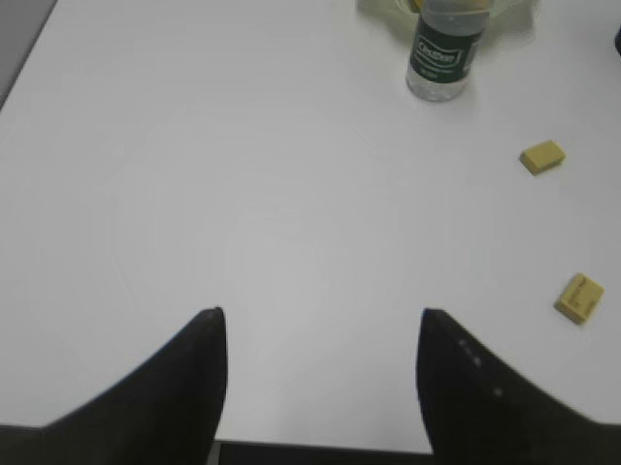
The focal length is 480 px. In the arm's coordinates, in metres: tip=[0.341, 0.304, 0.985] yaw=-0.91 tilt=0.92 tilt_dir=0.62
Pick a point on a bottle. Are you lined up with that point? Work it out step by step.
Bottle: at (451, 24)
Going straight down, the gripper lands at: (295, 445)
Gap right in the image ≈ 0.120 m
Gap up in the image ≈ 0.309 m
Image right, in the arm's axes = (cos(yaw), sin(yaw)) = (cos(-0.91), sin(-0.91)) = (0.614, -0.790)
Image up, in the arm's axes = (-sin(yaw), cos(yaw)) = (0.790, 0.614)
Move = gap right * image right + gap up * image up = 0.120 * (0.614, -0.790) + 0.309 * (0.790, 0.614) = (0.318, 0.095) m
Goal = tip + move = (0.341, 0.304) + (0.318, 0.095) = (0.659, 0.399) m
Length of the move = sqrt(0.318^2 + 0.095^2) = 0.332 m
Lined up (within 0.02 m)? 0.332 >= 0.02, so no
